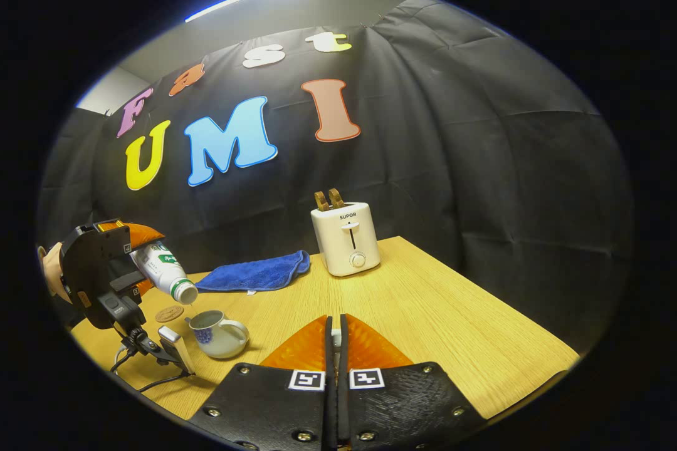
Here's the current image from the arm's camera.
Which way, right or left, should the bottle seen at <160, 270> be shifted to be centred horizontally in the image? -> right
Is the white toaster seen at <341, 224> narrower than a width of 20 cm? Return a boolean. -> True
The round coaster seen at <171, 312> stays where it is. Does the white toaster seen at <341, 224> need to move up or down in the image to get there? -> down
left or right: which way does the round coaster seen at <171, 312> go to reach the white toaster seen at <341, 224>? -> right
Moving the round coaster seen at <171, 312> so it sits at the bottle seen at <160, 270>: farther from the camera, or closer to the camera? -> closer
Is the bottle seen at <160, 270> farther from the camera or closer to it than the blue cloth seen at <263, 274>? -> closer
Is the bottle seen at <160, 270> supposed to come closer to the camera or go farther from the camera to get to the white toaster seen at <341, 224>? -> farther
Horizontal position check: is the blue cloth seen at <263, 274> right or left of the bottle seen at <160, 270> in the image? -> right
